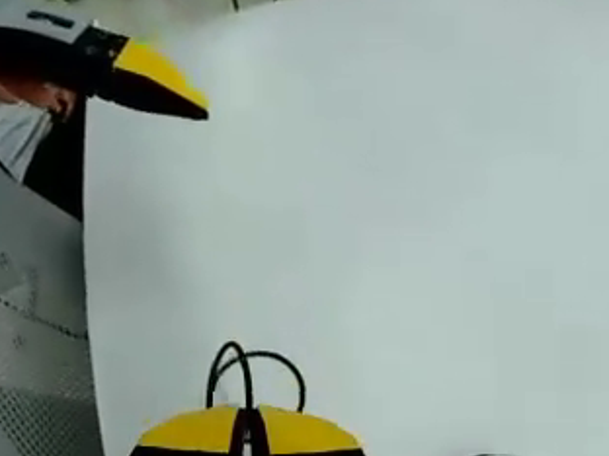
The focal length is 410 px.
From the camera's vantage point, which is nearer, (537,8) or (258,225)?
(258,225)

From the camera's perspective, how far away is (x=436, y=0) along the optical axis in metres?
0.429

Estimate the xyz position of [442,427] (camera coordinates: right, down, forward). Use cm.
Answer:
(6.0, 8.5, 15.5)

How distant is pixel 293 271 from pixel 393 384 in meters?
0.077

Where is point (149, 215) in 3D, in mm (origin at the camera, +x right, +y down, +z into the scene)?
(-97, -7, 246)

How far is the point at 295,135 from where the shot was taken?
281mm

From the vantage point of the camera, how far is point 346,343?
0.185 meters

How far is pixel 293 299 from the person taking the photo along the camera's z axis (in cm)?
20.2

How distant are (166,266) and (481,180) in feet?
0.635

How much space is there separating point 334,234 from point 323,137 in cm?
8.4

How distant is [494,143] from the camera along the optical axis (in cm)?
26.0

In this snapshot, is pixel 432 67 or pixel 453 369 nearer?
pixel 453 369

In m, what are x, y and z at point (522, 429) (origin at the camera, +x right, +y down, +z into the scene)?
(0.098, 0.089, 0.148)

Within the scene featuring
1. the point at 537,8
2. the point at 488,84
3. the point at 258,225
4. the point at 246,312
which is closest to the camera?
the point at 246,312

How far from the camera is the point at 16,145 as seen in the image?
589 mm

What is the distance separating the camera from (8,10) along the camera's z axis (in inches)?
5.20

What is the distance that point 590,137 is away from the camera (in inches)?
10.07

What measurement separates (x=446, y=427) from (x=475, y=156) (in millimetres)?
170

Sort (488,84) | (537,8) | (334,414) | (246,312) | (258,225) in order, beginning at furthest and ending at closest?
1. (537,8)
2. (488,84)
3. (258,225)
4. (246,312)
5. (334,414)

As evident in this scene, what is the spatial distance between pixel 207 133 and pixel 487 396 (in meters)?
0.248

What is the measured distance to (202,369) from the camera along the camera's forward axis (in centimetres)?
18.1

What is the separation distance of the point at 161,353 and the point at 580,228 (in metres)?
0.243

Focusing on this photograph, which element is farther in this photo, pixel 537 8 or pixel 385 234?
pixel 537 8
